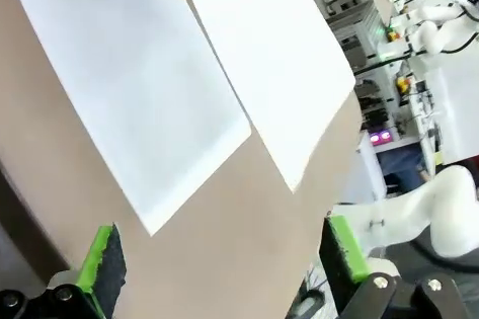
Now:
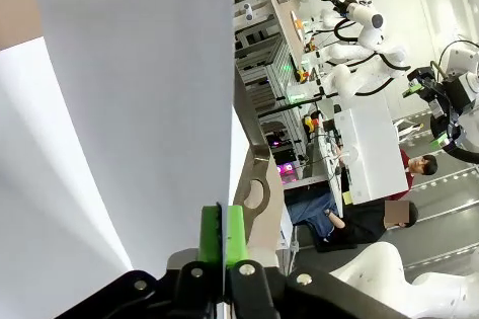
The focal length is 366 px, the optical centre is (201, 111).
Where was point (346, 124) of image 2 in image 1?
[437, 83]
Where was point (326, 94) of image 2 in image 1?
[415, 51]
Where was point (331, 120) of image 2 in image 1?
[423, 80]
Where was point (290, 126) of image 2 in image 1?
[382, 84]
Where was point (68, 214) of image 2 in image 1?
[151, 48]
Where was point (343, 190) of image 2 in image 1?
[435, 152]
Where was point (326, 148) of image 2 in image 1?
[418, 107]
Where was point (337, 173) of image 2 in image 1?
[430, 135]
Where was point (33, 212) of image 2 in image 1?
[125, 38]
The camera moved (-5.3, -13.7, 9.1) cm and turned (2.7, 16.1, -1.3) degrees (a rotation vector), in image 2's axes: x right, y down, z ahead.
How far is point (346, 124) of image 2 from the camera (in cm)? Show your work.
Match in image 1: (437, 83)
Lens distortion: too large to triangulate
Estimated depth ≈ 227.0 cm
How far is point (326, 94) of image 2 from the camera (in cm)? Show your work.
Match in image 1: (415, 51)
Lens distortion: too large to triangulate
Estimated depth ≈ 215.2 cm
